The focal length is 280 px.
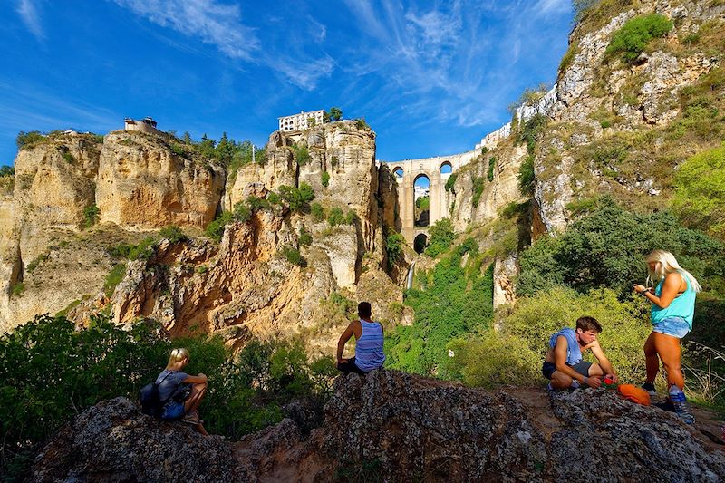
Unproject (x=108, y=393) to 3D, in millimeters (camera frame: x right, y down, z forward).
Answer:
(-4198, 2515, 4656)

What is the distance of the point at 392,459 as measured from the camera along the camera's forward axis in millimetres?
3637

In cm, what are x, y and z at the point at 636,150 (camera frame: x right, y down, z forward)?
(1283, -424, 1320)

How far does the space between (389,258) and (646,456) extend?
88.7ft

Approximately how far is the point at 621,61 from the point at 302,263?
2449cm

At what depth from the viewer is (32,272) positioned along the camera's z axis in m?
18.6

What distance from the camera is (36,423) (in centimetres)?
386

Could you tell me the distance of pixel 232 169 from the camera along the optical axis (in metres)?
29.3

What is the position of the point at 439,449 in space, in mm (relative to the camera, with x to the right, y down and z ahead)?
(945, 2573, 3480)

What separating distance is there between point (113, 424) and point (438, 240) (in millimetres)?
32973

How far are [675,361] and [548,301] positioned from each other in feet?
25.8

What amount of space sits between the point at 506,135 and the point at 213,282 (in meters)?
39.0

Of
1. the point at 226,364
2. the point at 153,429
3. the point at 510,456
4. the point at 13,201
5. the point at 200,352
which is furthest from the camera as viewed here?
the point at 13,201

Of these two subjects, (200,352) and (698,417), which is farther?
(200,352)

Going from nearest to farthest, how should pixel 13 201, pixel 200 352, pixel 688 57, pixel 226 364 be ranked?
pixel 200 352
pixel 226 364
pixel 688 57
pixel 13 201

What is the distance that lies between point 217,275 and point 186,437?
1915 centimetres

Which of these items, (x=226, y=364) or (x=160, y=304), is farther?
(x=160, y=304)

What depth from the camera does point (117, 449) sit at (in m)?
3.21

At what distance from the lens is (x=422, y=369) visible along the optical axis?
18.2 meters

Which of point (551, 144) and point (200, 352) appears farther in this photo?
point (551, 144)

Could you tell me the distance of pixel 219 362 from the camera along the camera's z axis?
923cm

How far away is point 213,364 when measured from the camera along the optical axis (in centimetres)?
855

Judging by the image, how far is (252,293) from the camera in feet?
72.1
